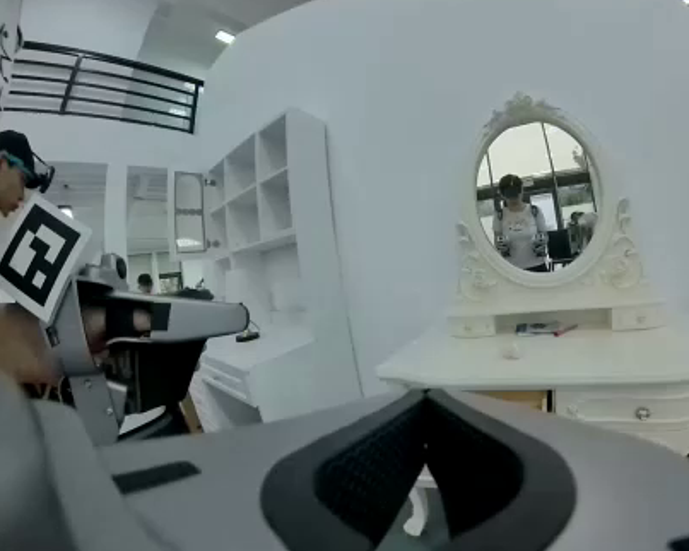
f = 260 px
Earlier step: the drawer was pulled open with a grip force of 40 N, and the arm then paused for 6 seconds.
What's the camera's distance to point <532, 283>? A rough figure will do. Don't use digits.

Seven hundred thirty-five millimetres

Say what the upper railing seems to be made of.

It seems to be made of black-painted metal.

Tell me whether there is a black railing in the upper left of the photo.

Yes, there is.

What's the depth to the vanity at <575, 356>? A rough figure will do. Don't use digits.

Four hundred sixty-four millimetres

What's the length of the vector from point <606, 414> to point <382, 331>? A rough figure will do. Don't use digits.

One thousand eleven millimetres

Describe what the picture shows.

A white room with an ornate dressing table and oval mirror, a white shelving unit, and a person in a dark cap at the left, with gripper jaws in the foreground.

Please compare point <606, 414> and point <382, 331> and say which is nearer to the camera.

Point <606, 414>

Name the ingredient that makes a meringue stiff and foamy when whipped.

Egg whites.

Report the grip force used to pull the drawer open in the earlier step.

The grip force was 40 N.

